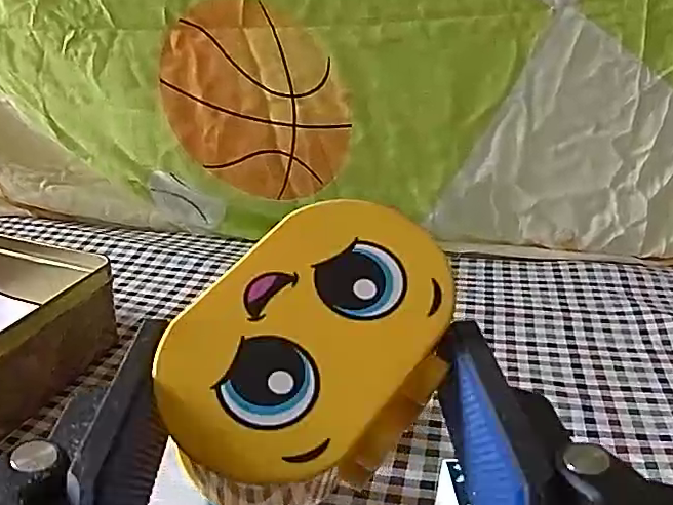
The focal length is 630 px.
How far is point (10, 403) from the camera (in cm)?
26.7
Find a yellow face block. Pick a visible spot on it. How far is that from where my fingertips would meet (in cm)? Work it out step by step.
Where the fingertips would meet: at (311, 345), depth ≈ 12.9 cm
Yellow face block: at (278, 375), depth ≈ 9.9 cm
Ahead = object depth − fingertip depth = 9.9 − 12.9 = -3.0 cm
Right of the fingertips ≈ -0.6 cm
Down from the fingertips ≈ -0.3 cm
Distance = √(ahead² + right² + down²) = √((-3.0)² + (-0.6)² + (-0.3)²) = 3.1 cm
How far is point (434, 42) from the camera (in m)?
0.458
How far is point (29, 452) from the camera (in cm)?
7.5
